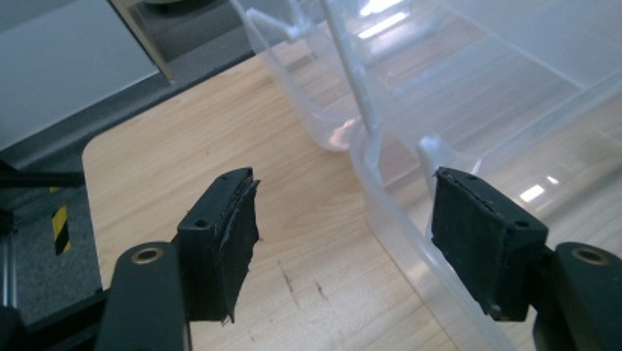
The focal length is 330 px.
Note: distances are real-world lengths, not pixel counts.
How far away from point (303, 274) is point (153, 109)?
286 millimetres

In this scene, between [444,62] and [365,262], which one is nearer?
[365,262]

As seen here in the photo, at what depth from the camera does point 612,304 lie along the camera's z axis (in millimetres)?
53

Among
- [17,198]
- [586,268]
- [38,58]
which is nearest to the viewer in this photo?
[586,268]

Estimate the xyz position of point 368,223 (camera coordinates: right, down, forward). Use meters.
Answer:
(0.049, 0.040, 0.279)

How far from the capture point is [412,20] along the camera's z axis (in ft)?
1.31

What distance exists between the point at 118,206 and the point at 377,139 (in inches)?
11.22

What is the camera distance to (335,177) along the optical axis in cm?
31.4

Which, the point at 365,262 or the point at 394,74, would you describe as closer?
the point at 365,262

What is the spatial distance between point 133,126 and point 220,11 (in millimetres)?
1457

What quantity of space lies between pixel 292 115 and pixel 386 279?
0.647 ft

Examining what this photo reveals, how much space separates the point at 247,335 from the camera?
0.26m

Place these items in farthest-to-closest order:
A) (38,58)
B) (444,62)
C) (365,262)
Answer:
(38,58) > (444,62) > (365,262)

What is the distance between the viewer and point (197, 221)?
0.07m

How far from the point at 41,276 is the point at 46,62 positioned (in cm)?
71.1

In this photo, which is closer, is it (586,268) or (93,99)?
(586,268)

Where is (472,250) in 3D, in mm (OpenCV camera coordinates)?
(41, 19, 83)

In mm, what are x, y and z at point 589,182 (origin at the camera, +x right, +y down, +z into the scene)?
(231, 6, 270)

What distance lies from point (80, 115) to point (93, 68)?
205 millimetres

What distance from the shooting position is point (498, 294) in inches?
2.91

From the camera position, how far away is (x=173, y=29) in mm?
1608

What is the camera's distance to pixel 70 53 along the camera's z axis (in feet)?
3.71

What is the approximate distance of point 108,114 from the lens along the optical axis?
1328 mm
